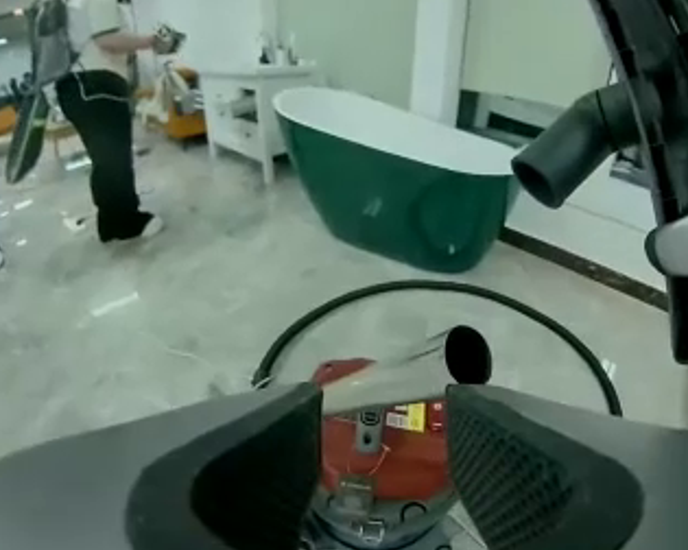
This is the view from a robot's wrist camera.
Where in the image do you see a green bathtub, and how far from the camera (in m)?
column 394, row 173, 1.20m
